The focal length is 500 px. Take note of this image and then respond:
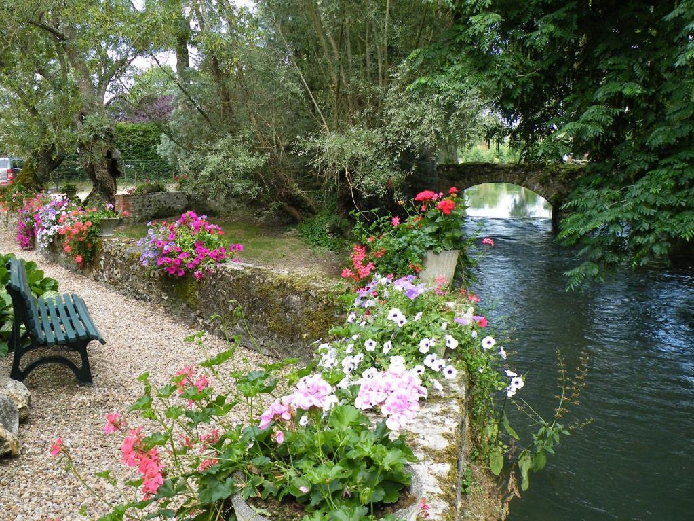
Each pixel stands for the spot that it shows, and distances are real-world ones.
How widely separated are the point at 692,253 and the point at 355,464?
15.5m

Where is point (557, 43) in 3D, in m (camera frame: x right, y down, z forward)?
(3.14, -3.23, 7.47)

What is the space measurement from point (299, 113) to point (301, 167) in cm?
152

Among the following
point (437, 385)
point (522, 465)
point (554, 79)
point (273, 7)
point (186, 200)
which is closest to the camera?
point (437, 385)

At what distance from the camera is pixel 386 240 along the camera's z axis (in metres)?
5.13

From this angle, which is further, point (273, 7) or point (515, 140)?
point (273, 7)

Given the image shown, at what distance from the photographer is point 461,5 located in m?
7.58

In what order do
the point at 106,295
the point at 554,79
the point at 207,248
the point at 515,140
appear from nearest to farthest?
the point at 207,248
the point at 106,295
the point at 554,79
the point at 515,140

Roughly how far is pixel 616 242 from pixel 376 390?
255 inches

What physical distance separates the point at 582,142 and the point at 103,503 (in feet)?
23.3

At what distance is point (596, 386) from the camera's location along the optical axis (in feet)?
21.2

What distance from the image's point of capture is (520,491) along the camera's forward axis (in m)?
4.47

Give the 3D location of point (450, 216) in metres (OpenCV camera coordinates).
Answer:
(1.06, -0.45, 5.13)

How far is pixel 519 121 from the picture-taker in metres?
9.85

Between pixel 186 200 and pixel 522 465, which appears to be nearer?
pixel 522 465

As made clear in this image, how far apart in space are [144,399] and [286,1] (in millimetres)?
11899

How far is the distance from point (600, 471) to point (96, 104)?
1166 cm

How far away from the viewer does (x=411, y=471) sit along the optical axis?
1.69 metres

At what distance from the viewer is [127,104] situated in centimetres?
1231

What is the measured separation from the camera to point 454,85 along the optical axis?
291 inches

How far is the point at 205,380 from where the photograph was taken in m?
2.07

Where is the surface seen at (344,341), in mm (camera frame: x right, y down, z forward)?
(-13, 502, 3107)

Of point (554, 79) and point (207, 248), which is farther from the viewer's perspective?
point (554, 79)
